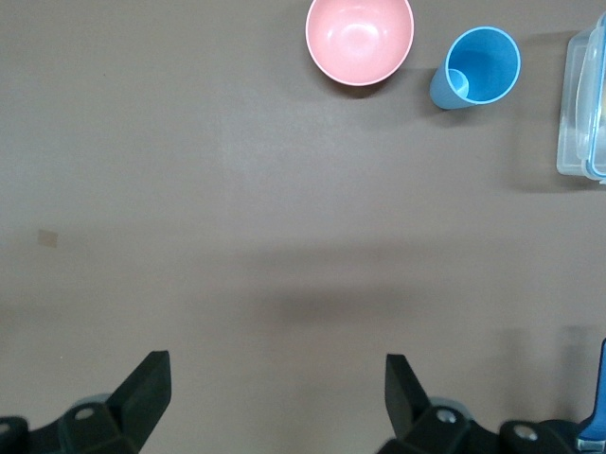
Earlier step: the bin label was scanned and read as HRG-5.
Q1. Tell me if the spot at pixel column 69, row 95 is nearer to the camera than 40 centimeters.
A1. nope

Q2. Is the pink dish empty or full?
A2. Empty

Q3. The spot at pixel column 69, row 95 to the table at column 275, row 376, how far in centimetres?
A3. 52.1 centimeters

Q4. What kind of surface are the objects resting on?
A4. A plain greyish-beige flat surface

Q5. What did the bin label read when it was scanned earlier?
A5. The bin label read HRG-5.

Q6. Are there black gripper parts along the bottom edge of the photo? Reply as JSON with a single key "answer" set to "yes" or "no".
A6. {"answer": "yes"}

